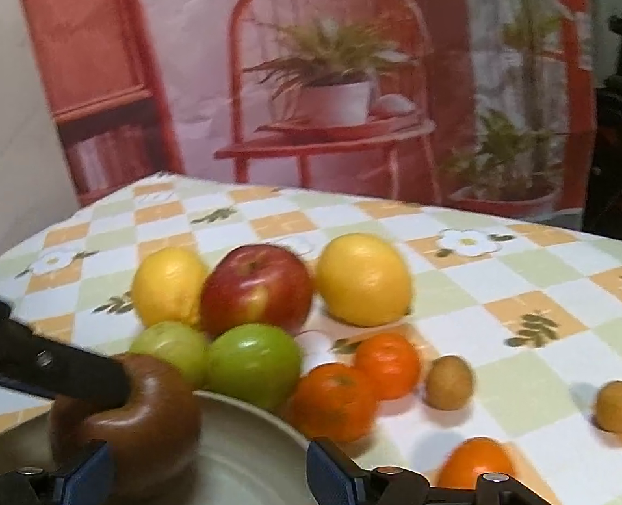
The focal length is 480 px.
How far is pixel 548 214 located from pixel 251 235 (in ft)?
3.30

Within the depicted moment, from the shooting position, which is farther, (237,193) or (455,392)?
(237,193)

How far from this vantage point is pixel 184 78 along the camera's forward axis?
82.2 cm

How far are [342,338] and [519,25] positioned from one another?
997 mm

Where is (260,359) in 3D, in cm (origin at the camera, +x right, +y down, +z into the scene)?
(-2.3, 4.9, 22.0)

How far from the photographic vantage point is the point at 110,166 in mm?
838

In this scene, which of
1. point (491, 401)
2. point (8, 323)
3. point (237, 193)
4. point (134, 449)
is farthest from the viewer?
point (237, 193)

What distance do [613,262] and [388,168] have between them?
2.221ft

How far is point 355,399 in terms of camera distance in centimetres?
21.0

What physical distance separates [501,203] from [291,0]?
664 mm

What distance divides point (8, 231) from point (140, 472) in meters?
1.18

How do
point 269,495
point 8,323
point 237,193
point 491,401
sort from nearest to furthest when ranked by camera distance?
point 8,323, point 269,495, point 491,401, point 237,193

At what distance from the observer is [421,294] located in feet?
1.10

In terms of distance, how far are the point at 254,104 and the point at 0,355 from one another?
0.83 meters

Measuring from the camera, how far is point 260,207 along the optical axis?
513mm

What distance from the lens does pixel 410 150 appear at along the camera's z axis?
39.70 inches

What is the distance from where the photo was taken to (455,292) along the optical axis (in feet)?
1.10

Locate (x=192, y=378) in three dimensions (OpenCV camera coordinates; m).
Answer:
(-0.058, 0.062, 0.228)

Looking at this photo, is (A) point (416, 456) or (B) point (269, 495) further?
(A) point (416, 456)

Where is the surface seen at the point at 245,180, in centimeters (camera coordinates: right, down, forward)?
(-12.5, -14.3, 94.4)

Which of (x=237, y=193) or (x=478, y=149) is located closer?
(x=237, y=193)

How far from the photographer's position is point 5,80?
95.1 centimetres

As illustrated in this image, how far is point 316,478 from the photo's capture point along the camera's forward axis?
118 millimetres
